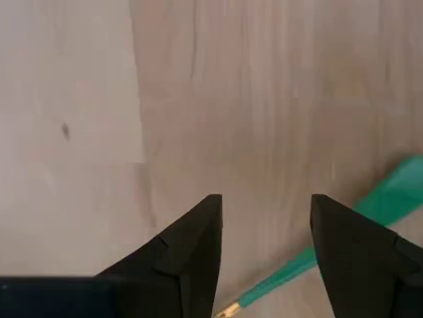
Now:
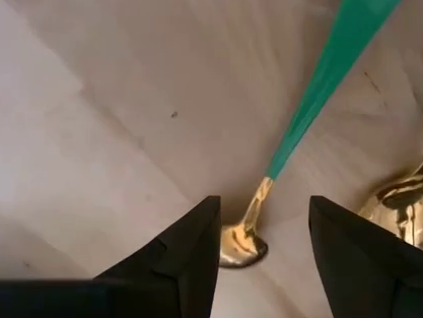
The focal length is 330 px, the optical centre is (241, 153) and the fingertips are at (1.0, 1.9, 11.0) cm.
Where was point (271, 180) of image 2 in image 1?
[240, 307]
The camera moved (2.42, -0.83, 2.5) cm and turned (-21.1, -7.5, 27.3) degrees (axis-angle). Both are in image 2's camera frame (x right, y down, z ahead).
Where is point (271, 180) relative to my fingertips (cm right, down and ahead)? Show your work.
Same point in image 1: (240, 307)
Lens distortion: small
Without the rotation = (240, 307) rotated by (21.1, 7.5, -27.3) degrees = (319, 156)
Shift in x = 319 - 271 = 48 px
Pixels from centre = 319 - 241 = 78 px
Depth = (focal length × move right - pixels from centre × move ahead) / shift = (330 × 2.42 - 78 × 2.5) / 48 = (798.6 - 195) / 48 = 603.6 / 48 = 12.6 cm
Right of the camera = (x - centre x) × depth / focal length = (271 - 241) × 12.6 / 330 = 1.1 cm
Down from the camera = (y - centre y) × depth / focal length = (180 - 153) × 12.6 / 330 = 1.0 cm
Offset = (right, down, depth) - fingertips = (1.1, 1.0, 12.6) - (1.0, 1.9, 11.0) = (0.1, -0.9, 1.6) cm
Would the fingertips close on that exact spot? no
